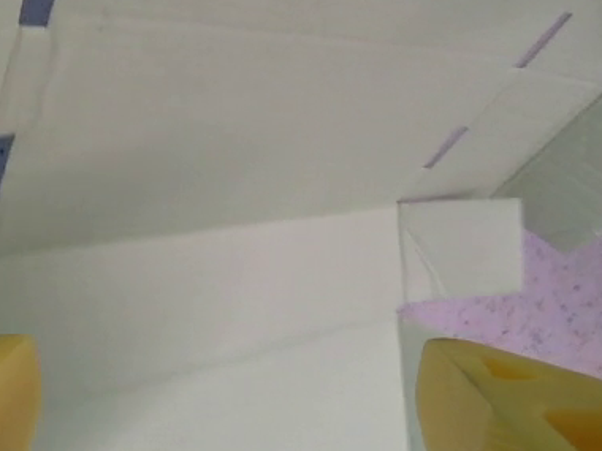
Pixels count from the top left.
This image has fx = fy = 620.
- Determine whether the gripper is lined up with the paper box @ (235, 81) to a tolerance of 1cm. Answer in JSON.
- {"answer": false}
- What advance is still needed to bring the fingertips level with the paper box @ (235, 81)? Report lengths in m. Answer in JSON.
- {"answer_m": 0.056}
